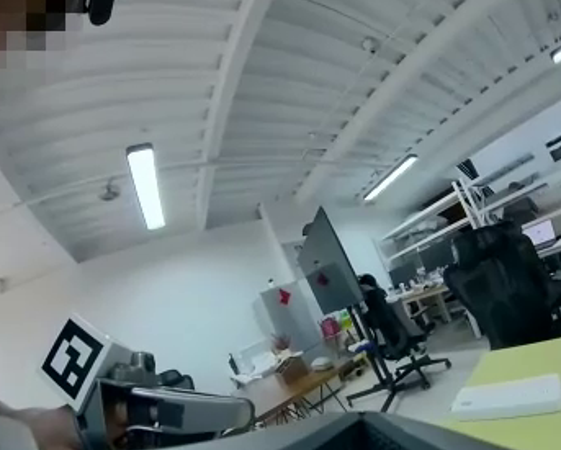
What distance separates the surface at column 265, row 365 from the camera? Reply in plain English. I'd say 1.97 m.
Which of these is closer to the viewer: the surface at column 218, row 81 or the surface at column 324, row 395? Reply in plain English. The surface at column 218, row 81 is closest.
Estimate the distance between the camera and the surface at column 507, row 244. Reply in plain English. Looks like 0.91 m.
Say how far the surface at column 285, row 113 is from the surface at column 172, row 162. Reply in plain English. Around 1.18 m, point to point.
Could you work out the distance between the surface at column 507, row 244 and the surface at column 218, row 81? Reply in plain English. Just about 2.19 m.
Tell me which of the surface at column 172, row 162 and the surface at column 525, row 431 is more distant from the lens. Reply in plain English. It's the surface at column 172, row 162.
